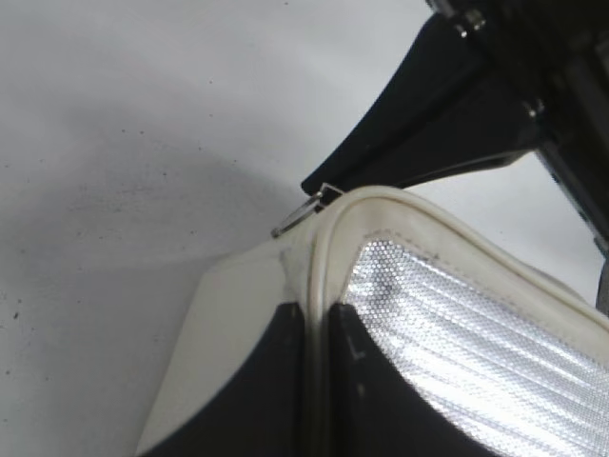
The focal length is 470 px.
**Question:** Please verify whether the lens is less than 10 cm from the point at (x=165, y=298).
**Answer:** no

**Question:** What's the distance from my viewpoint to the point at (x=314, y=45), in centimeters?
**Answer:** 30.4 cm

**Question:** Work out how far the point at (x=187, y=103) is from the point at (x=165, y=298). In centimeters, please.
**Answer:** 10.9 cm

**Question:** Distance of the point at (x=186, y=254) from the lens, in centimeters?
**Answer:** 24.9 cm

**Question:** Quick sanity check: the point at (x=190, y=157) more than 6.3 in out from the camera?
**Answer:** yes

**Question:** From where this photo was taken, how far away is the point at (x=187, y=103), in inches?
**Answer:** 10.4 in

